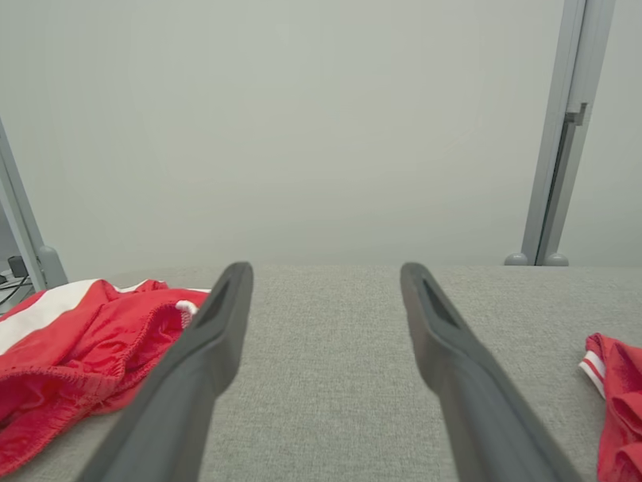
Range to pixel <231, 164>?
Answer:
The distance from the camera to pixel <231, 164> is 0.718 m.
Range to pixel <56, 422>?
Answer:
The distance from the camera to pixel <56, 422> is 0.237 m.
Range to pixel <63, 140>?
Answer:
The distance from the camera to pixel <63, 140> is 0.751 m.
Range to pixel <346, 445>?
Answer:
The distance from the camera to pixel <346, 445> is 0.223 m.
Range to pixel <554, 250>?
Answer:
The distance from the camera to pixel <554, 250> is 0.691 m.
